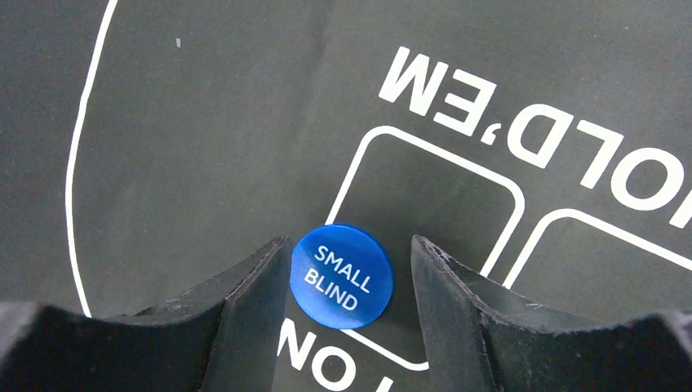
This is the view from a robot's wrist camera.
The gap from the gripper tips to the blue button seen at (341,276) is around 0.013m.
